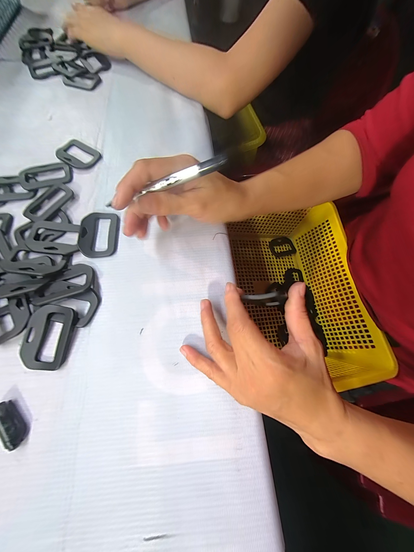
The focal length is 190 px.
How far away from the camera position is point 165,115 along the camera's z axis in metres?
0.320

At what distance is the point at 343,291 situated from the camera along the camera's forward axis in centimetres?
33.1

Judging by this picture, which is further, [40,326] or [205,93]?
[205,93]

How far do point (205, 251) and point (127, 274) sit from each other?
0.094m

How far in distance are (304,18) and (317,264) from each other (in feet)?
1.197

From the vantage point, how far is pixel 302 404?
0.142 meters

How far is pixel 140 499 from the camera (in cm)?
15.7

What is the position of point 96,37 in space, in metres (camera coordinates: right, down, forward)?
(-0.189, -0.409, 0.334)

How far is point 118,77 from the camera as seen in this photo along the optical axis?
1.126ft

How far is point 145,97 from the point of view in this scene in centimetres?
32.8

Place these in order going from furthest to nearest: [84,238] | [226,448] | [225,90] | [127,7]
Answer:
[127,7] > [225,90] > [84,238] > [226,448]

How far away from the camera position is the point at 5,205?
24.9cm

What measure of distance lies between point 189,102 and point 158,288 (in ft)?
1.059

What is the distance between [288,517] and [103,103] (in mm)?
951

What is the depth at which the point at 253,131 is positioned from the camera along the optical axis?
20.77 inches

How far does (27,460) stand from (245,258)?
37.3 centimetres

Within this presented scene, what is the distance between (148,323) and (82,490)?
13.8 cm

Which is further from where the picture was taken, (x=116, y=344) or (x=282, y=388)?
(x=116, y=344)

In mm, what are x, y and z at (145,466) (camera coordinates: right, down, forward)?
(-51, 159, 163)

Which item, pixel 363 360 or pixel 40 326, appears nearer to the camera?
pixel 40 326

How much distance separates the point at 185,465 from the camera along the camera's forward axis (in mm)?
163

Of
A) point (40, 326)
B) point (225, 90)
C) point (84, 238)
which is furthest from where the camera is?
point (225, 90)

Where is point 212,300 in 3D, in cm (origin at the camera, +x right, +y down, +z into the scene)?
(0.6, 2.7, 21.4)
